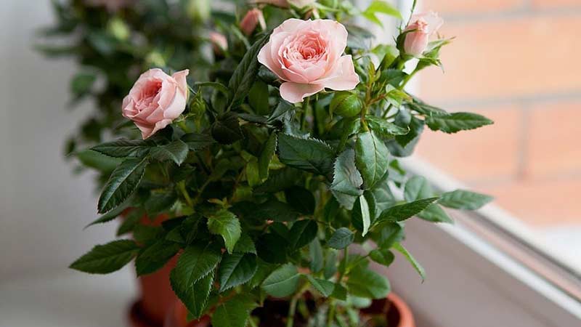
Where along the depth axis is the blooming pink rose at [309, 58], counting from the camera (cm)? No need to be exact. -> 55 centimetres
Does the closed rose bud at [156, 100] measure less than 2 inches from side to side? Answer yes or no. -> yes
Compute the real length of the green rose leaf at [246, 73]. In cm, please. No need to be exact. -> 4 centimetres
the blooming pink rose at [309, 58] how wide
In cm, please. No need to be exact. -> 5 centimetres
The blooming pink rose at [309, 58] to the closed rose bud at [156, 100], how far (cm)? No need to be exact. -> 8 centimetres
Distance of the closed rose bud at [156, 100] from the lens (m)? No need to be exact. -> 0.57 metres
